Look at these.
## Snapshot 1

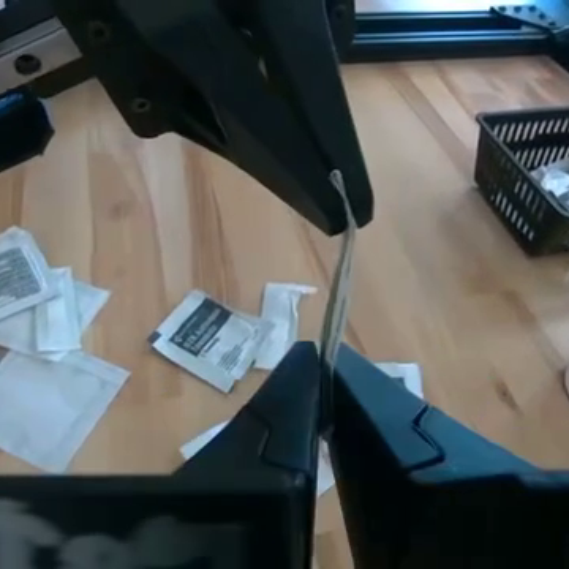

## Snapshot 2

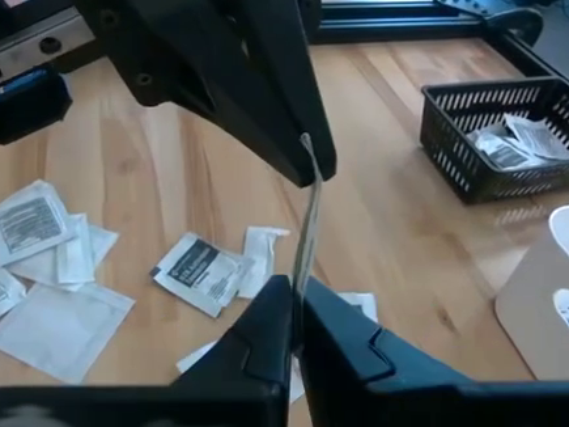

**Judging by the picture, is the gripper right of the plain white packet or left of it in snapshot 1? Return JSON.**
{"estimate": "right"}

